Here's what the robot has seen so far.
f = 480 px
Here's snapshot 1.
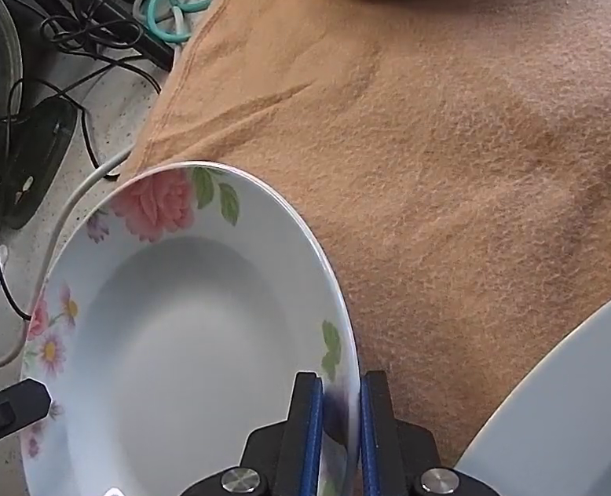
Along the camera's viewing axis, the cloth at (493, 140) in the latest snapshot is 5.8 inches out.
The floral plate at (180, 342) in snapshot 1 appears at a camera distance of 7.4 inches.
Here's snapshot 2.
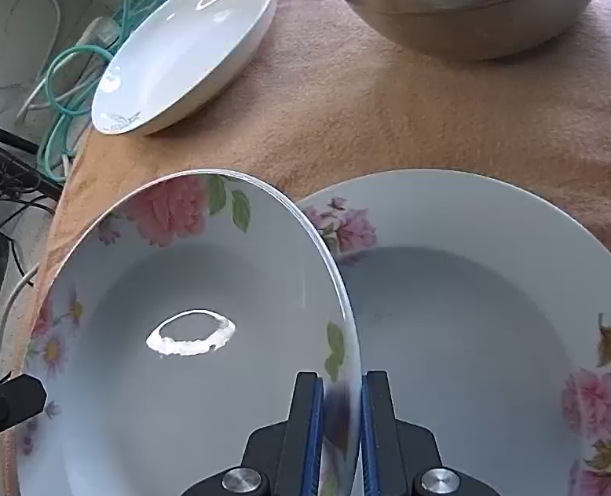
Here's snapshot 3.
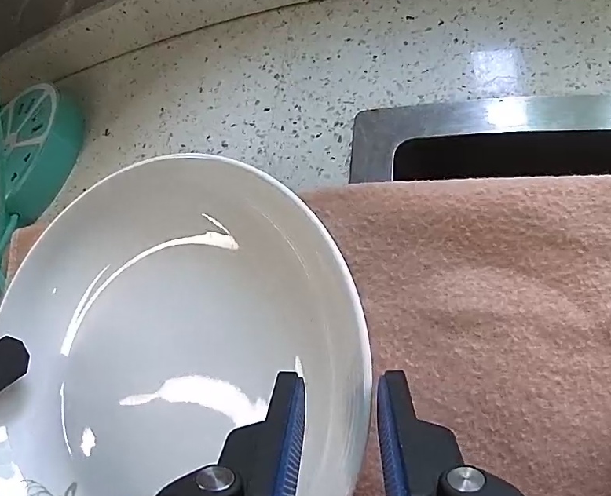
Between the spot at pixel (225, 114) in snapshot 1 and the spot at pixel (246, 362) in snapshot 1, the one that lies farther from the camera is the spot at pixel (225, 114) in snapshot 1.
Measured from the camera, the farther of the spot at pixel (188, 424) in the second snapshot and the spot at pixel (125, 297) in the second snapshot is the spot at pixel (125, 297) in the second snapshot.
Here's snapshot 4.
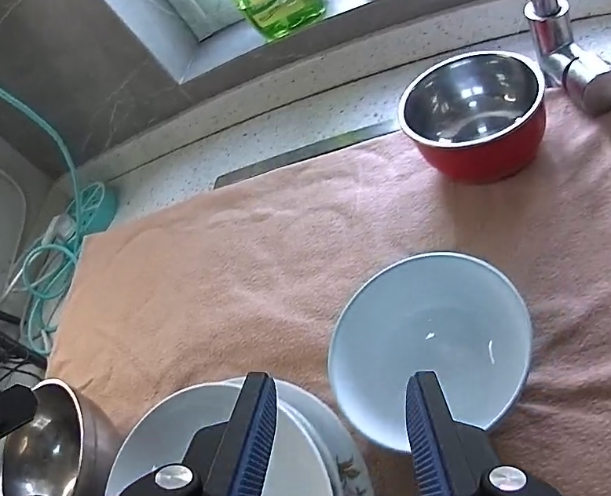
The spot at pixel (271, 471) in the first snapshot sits 3.4 inches from the camera.
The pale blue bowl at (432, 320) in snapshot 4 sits 10.7 inches from the camera.
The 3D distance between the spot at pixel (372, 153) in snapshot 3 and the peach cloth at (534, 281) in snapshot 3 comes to 4.1 inches.
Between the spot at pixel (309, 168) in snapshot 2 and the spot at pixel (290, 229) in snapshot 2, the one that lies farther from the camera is the spot at pixel (309, 168) in snapshot 2.
